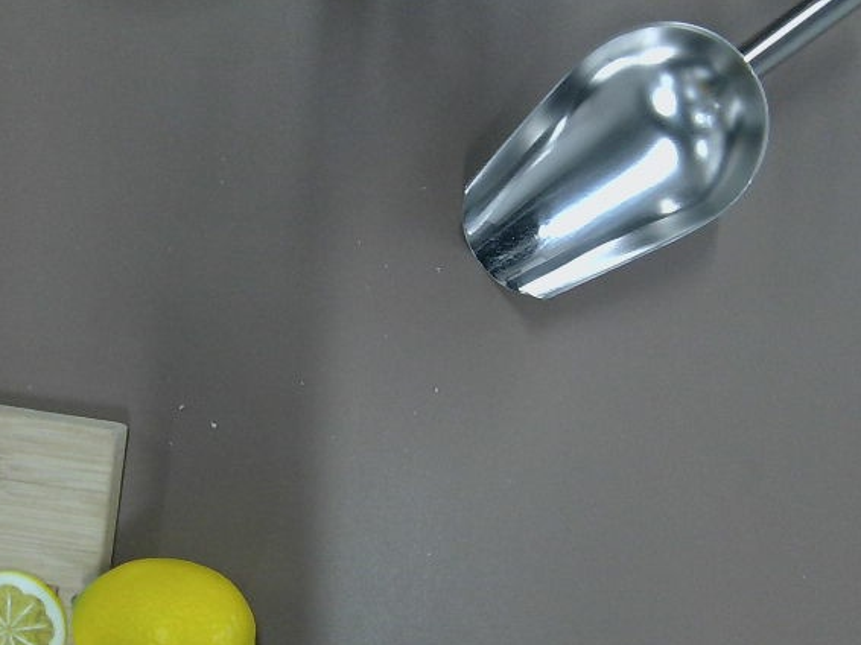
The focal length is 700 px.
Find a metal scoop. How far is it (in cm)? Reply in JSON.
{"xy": [616, 160], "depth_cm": 34.3}
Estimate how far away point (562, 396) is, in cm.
36.7
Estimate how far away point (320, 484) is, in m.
0.37
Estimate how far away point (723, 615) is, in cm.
37.0
